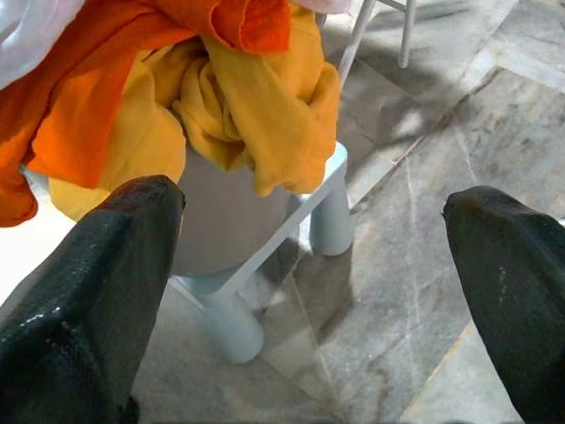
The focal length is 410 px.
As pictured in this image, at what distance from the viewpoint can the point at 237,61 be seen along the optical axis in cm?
21.4

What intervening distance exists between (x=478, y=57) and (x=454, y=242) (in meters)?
1.174

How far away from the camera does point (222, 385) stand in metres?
0.712

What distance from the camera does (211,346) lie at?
2.450 ft

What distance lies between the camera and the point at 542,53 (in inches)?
42.35

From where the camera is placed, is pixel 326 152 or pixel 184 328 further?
pixel 184 328

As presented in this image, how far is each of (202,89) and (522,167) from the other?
0.894 m

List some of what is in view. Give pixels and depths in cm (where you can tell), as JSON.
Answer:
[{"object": "yellow garment", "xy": [265, 109], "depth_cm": 22.0}, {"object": "small pale stool", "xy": [319, 211]}]

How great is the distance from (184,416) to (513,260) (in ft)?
2.394

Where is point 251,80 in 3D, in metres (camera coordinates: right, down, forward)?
(-0.016, -0.069, 0.216)

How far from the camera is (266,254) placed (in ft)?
1.809

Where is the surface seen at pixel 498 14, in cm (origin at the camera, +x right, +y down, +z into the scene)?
(62.6, -57.1, 116.0)

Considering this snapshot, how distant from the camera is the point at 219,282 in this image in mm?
508

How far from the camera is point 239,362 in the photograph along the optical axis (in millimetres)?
712

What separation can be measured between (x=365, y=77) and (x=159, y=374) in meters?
0.826

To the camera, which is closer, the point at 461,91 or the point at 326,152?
the point at 326,152

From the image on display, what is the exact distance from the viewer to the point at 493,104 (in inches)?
39.36

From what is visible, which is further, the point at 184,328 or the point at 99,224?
the point at 184,328
